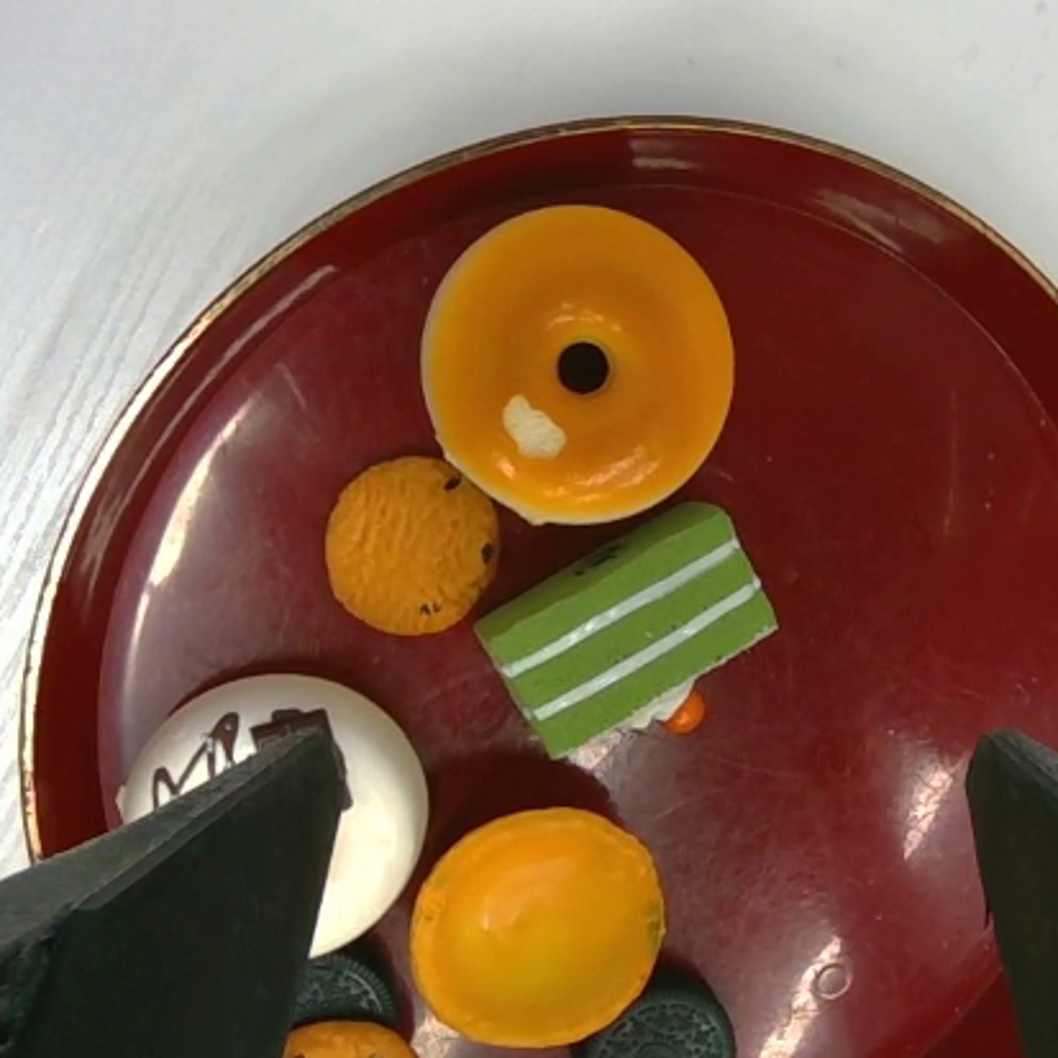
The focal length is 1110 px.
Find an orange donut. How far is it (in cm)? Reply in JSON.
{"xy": [577, 331], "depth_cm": 24.2}
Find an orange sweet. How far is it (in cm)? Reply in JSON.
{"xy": [539, 905], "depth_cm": 26.8}
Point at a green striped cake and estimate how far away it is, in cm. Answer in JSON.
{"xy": [605, 639], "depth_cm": 25.9}
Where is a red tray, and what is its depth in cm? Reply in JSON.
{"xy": [931, 472], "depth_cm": 30.6}
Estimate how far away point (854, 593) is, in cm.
30.7
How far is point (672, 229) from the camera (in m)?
0.273
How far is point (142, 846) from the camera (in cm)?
10.1
